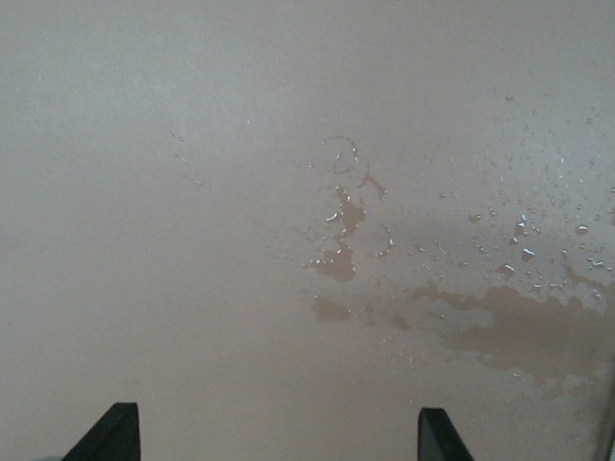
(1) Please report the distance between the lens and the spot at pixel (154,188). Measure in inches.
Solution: Around 23.1 in.
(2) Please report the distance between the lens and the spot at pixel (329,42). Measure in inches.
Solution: Around 22.0 in.
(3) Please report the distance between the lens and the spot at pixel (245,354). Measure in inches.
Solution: Around 24.2 in.
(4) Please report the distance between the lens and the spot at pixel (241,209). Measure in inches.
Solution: Around 23.2 in.
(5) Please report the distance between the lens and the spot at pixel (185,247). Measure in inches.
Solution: Around 23.5 in.
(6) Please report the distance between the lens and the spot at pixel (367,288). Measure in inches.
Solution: Around 23.6 in.
